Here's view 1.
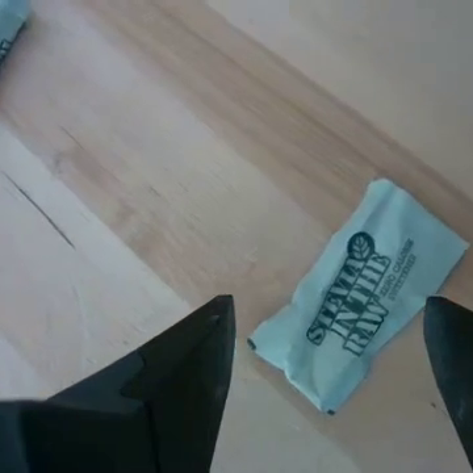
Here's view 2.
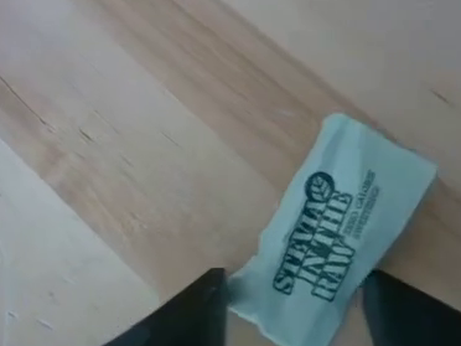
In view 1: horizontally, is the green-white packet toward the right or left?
right

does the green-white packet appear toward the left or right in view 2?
right

